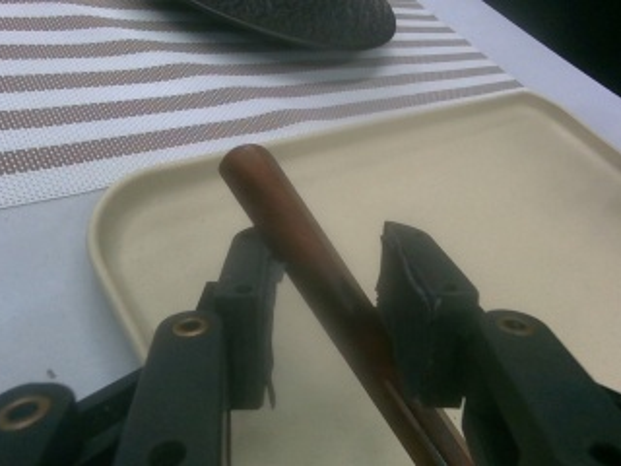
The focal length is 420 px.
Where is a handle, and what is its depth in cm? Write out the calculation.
Location: (313, 263)
Edges: (323, 326), (367, 297)
Size in pixels = √((367 − 323)² + (326 − 297)²) = 53 px
Physical size ≈ 1.1 cm
Depth = focal length × physical size ÷ size in pixels = 420 × 1.1 ÷ 53 = 8.7 cm
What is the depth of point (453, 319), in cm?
7.2
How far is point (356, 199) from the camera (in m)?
0.193
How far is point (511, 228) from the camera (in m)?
0.222
